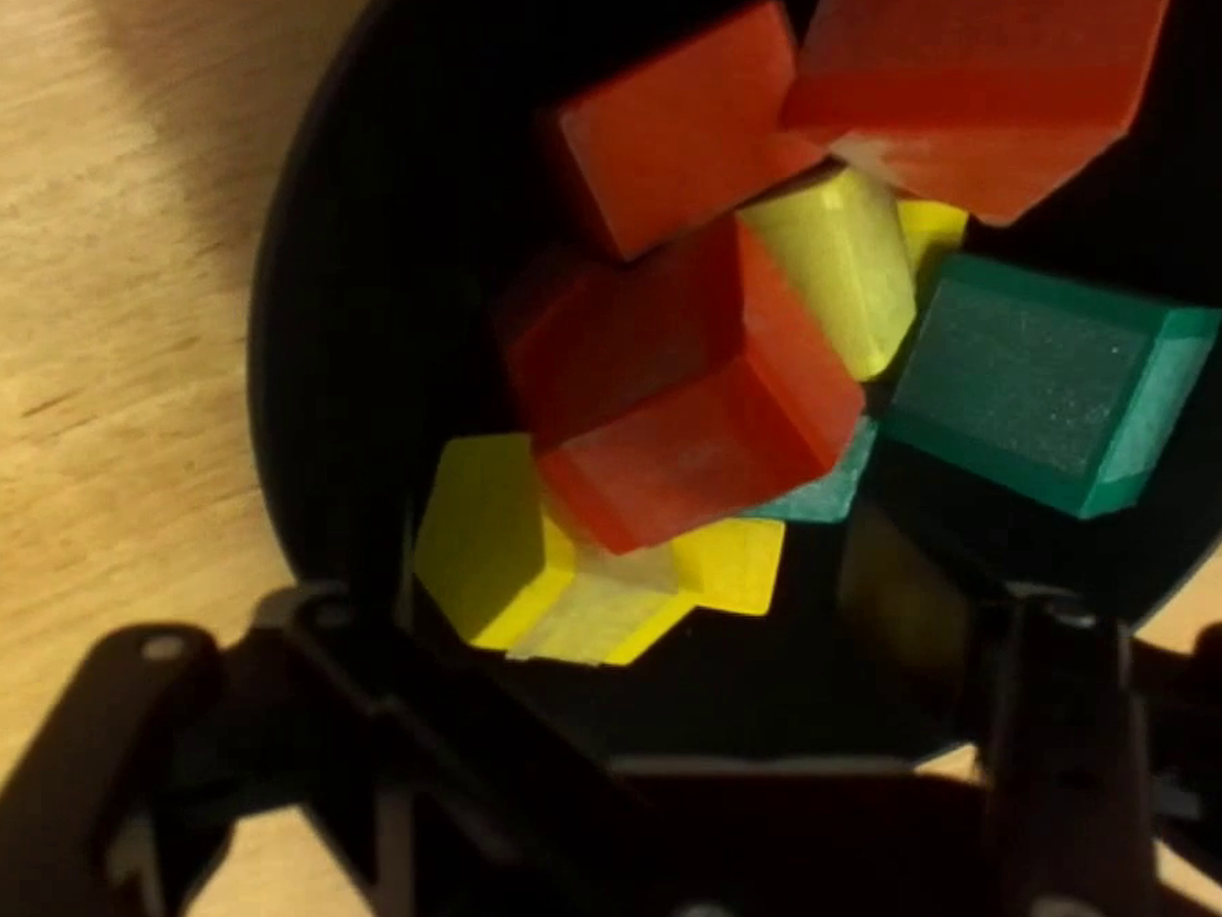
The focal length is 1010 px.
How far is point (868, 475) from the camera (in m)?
0.221
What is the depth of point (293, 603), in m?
0.120
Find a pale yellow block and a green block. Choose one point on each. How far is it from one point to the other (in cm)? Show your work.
Pale yellow block: at (845, 273), depth ≈ 16.3 cm
Green block: at (1037, 376), depth ≈ 17.5 cm
Gap in the image plane ≈ 4.1 cm
Depth gap = 17.5 - 16.3 = 1.2 cm
Total distance = sqrt(gap in the image plane^2 + depth gap^2) = sqrt(4.1^2 + 1.2^2) = 4.3 cm
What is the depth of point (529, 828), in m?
0.079
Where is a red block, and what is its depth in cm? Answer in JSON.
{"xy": [678, 411], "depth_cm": 14.4}
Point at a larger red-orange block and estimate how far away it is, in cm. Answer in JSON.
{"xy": [979, 81], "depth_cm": 13.7}
